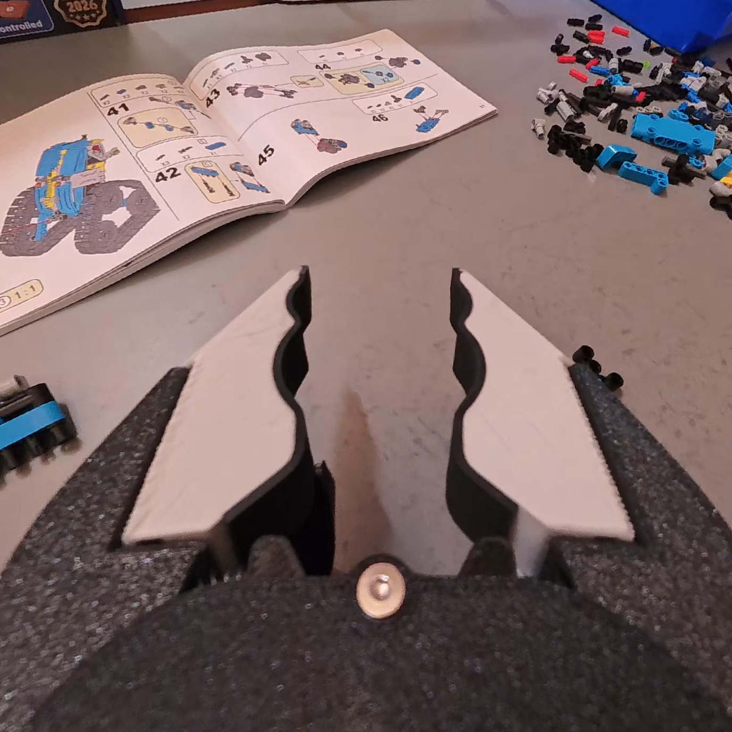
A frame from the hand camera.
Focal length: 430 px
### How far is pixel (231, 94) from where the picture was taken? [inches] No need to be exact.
10 in

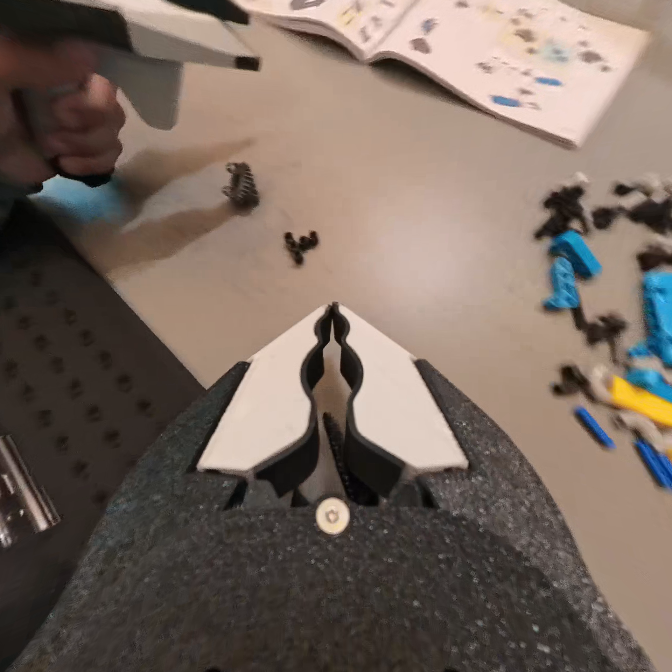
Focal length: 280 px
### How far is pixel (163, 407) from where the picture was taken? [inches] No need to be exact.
7 in

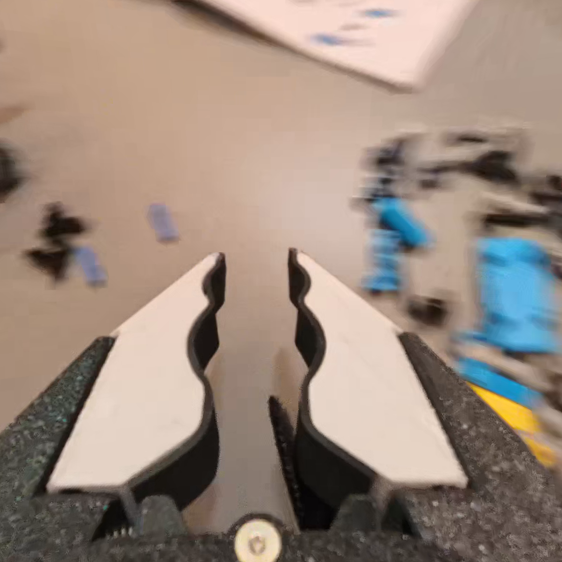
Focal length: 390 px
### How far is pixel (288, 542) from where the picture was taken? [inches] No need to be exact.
2 in

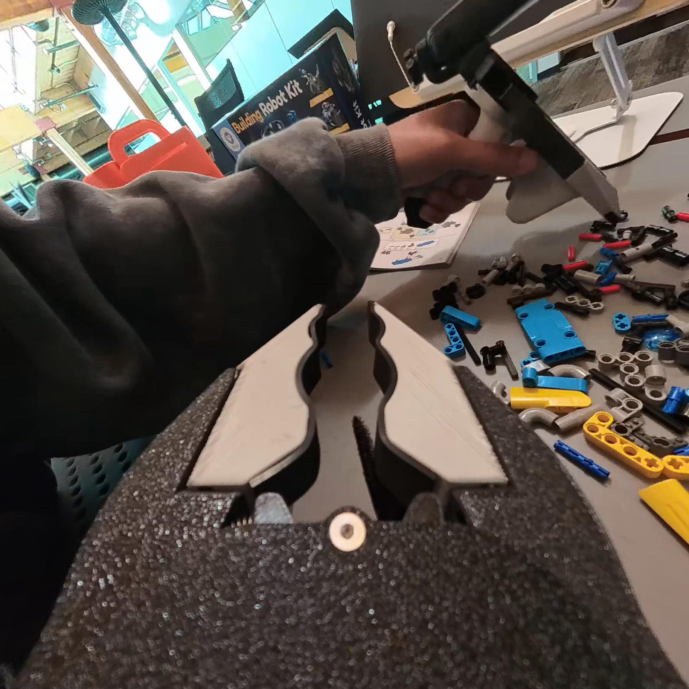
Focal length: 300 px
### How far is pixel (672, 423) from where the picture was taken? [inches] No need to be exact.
6 in

